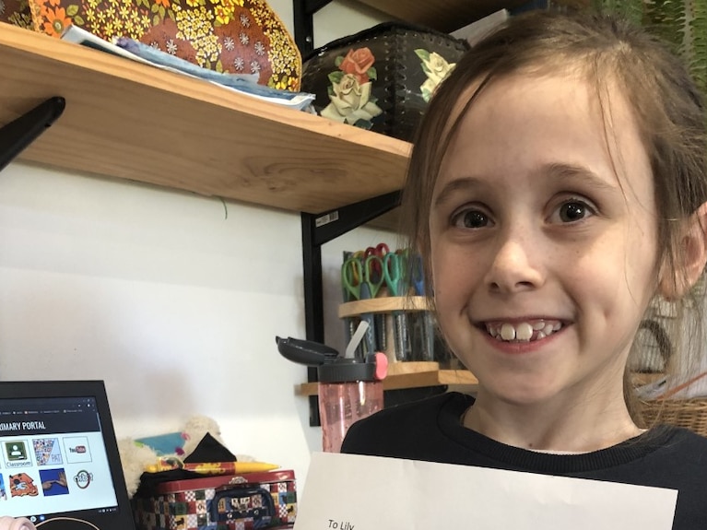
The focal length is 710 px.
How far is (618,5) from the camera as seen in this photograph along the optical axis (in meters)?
0.96

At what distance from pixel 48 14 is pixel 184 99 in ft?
0.48

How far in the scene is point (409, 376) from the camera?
3.33ft

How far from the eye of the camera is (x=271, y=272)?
1.10 metres

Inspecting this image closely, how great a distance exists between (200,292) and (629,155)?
0.64 metres

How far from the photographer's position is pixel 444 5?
1.22 metres

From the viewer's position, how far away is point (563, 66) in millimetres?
588

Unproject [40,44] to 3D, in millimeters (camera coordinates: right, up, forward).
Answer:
(-274, 192, 622)

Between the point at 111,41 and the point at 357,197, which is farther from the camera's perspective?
the point at 357,197

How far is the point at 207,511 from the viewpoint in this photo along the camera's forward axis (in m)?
0.79

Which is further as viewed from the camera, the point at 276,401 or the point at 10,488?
the point at 276,401

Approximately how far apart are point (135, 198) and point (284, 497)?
44cm

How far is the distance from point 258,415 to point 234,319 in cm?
15

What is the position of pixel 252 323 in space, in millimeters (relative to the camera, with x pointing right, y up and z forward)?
(-153, -89, 1070)

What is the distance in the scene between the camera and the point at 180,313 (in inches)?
39.0

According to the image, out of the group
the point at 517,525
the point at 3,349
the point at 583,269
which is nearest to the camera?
the point at 517,525

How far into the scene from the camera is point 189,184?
99 centimetres

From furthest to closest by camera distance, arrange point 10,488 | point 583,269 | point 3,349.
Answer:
point 3,349 > point 10,488 > point 583,269

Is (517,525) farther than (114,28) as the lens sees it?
No

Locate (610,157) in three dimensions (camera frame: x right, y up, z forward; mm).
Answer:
(201, 84, 553)

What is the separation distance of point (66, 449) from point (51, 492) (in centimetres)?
4

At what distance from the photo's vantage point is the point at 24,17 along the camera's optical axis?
0.70 meters

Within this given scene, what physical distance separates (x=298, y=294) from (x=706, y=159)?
25.6 inches
